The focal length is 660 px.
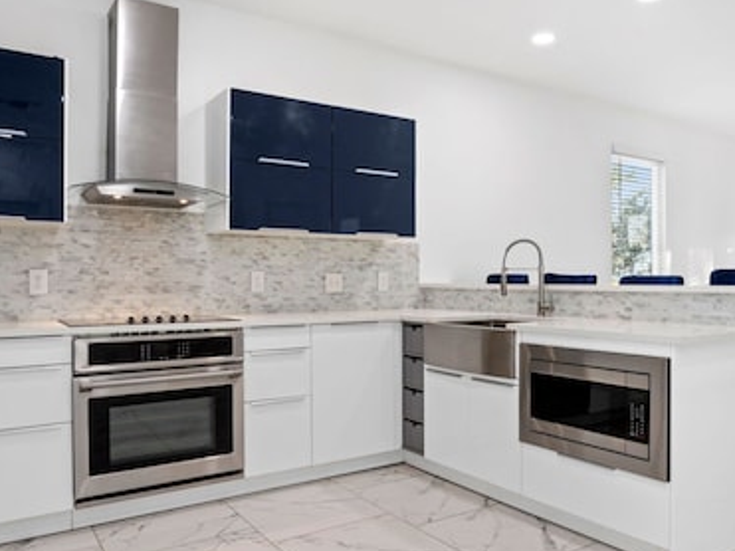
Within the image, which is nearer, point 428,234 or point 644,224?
point 428,234

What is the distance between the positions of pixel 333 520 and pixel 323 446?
0.58 m

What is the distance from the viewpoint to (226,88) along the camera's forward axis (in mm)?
3922

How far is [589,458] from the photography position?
8.51 ft

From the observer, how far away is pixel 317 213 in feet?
12.6

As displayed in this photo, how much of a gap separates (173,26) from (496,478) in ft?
9.22

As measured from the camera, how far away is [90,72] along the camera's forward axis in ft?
11.7

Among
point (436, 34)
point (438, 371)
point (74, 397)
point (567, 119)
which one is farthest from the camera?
point (567, 119)

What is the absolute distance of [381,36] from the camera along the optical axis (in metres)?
4.39

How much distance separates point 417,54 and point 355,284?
1.72m

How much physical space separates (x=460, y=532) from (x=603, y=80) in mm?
3897

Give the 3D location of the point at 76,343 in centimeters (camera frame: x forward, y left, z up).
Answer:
(293, 123, -29)

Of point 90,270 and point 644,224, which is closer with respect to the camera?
point 90,270

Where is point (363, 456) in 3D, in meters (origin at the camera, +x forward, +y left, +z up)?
(3.68, 0.01, -1.00)

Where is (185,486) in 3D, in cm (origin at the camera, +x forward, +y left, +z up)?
(319, 84, -99)

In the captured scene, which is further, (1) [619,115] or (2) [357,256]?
(1) [619,115]

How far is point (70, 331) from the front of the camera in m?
2.91

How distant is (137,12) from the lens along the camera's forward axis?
3.48 m

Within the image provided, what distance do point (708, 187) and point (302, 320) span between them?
17.1ft

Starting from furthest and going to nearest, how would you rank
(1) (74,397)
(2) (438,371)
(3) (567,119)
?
(3) (567,119)
(2) (438,371)
(1) (74,397)

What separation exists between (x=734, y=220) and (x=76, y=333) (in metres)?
6.65

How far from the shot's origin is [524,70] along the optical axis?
4.99 meters

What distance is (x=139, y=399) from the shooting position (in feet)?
10.1
